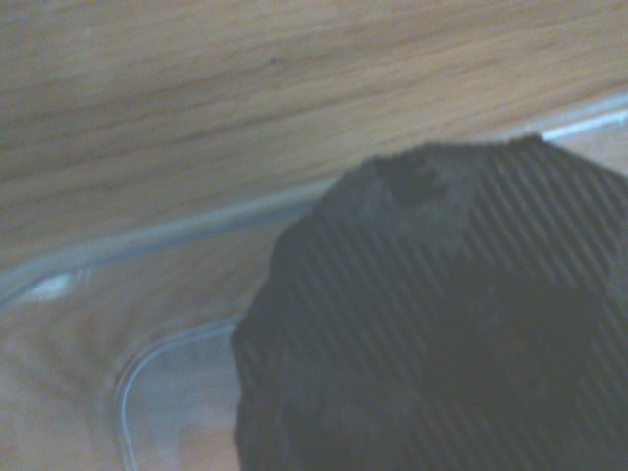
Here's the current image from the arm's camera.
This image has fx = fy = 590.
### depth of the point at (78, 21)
Approx. 224 mm

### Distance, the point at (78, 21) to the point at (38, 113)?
Approx. 38 mm

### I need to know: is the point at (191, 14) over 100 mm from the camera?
Yes

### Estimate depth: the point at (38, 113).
Approx. 222 mm

